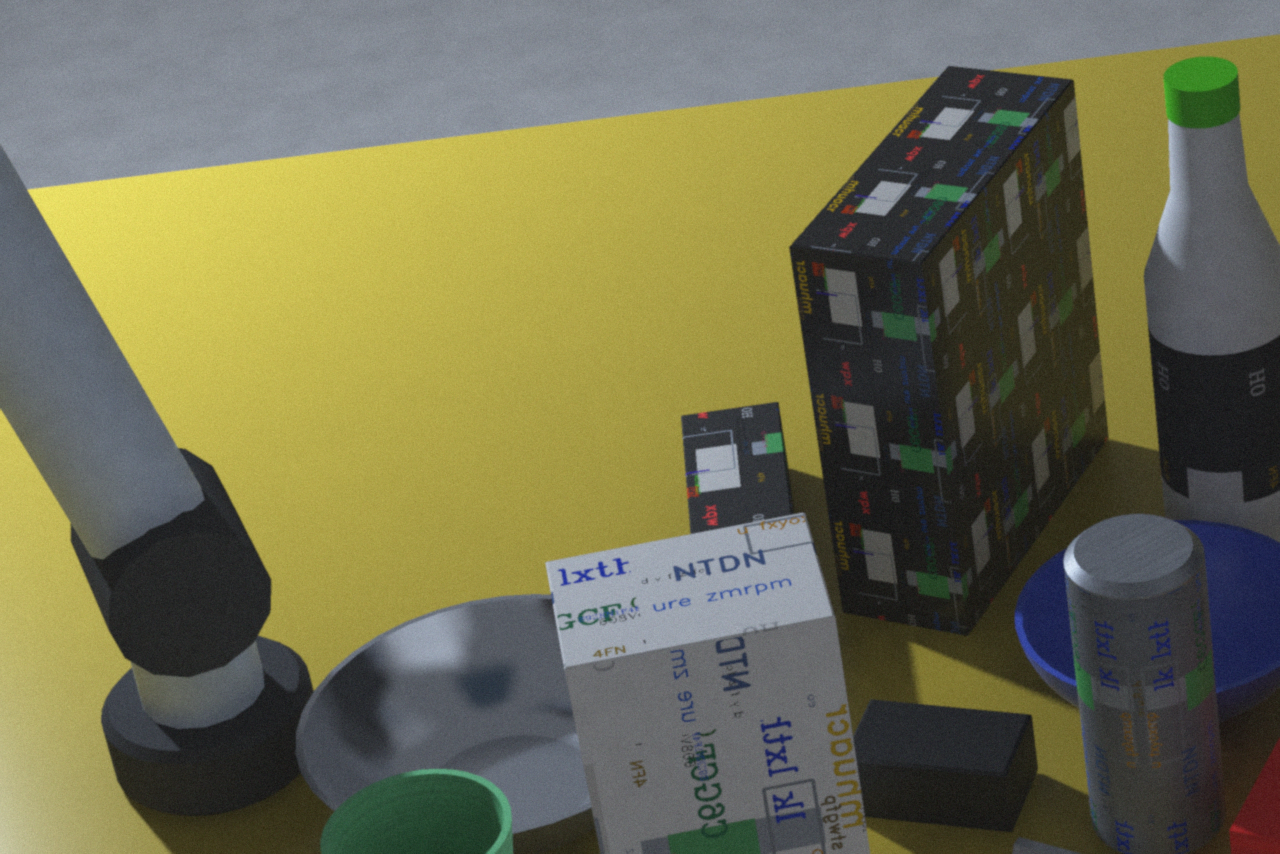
Prompt: How far do you reckon the point at (826, 376) is from the can at pixel (1146, 684)?
Options: 0.4 feet | 1.3 feet | 0.2 feet | 0.7 feet
Response: 0.7 feet

Prompt: depth of the can at pixel (1146, 684)
Options: 7.4 feet | 4.7 feet | 3.0 feet | 11.6 feet
Response: 4.7 feet

Prompt: Find out if the box at pixel (952, 346) is farther than 2.5 feet from the camera
Options: No | Yes
Response: Yes

Prompt: How far into the scene is the block at pixel (945, 764), counting from the camera?
Options: 2.3 feet | 10.6 feet | 4.9 feet
Response: 4.9 feet

Prompt: If I'm looking through this camera, how far away is the bottle at pixel (1214, 314)?
Options: 11.2 feet | 5.1 feet
Response: 5.1 feet

Prompt: Let me know the depth of the point at (794, 373).
Options: 6.0 feet | 3.0 feet
Response: 6.0 feet

Prompt: So how far away from us is the point at (947, 96) in this picture?
Options: 3.1 feet | 1.0 feet | 1.8 feet | 5.4 feet
Response: 5.4 feet

